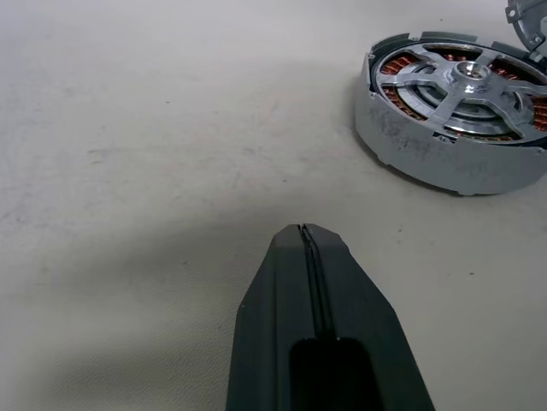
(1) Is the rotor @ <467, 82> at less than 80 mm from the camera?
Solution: No.
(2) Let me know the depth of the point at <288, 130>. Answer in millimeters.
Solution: 161 mm.
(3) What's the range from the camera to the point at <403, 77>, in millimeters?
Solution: 149 mm.
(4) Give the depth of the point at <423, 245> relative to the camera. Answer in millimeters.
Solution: 121 mm.
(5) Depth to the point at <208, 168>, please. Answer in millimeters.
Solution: 143 mm.
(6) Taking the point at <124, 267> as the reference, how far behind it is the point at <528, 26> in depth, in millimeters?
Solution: 34 mm.
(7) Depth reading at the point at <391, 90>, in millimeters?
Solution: 145 mm.
